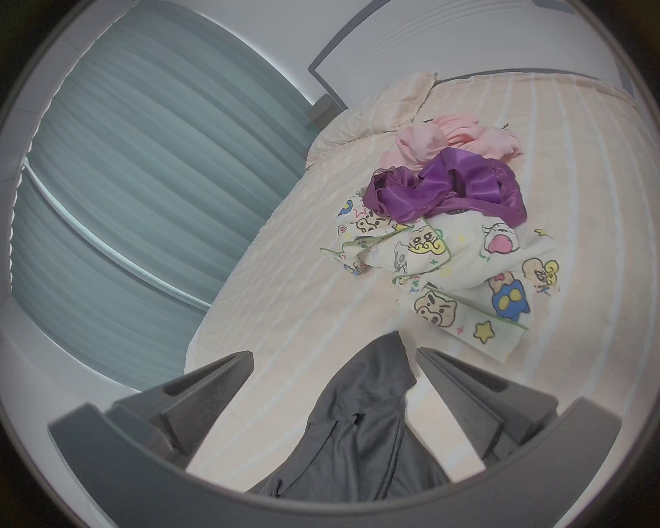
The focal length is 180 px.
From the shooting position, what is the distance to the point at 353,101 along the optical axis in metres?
0.824

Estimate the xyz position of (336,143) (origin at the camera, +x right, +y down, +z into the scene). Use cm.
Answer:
(3.2, -54.3, 71.2)

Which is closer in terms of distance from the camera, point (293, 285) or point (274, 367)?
point (274, 367)

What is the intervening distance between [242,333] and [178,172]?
3.839 feet

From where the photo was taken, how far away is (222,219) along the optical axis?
114.4 cm

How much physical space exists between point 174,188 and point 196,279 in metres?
0.688

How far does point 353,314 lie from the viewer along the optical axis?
0.270 metres

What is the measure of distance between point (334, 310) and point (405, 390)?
0.576 feet

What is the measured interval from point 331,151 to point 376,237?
732mm

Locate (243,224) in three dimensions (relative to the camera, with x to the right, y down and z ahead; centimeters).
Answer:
(-63.9, -29.4, 123.1)

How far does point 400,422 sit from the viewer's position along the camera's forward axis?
0.140m

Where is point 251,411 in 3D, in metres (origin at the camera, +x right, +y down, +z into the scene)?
(-0.171, 0.323, 0.301)

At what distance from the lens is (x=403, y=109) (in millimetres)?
449

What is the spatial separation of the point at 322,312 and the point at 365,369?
15.6 centimetres

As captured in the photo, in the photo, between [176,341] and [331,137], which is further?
[176,341]

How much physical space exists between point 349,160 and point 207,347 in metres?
1.002

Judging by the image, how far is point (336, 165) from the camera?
64.9cm

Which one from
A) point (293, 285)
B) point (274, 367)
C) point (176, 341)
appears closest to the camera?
point (274, 367)

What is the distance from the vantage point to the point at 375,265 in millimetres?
261

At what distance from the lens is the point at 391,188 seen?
19.8 cm

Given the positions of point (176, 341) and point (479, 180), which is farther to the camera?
point (176, 341)

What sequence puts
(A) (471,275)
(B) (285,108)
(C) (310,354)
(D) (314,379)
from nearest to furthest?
(A) (471,275) → (D) (314,379) → (C) (310,354) → (B) (285,108)

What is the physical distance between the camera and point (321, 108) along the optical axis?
101.5 cm
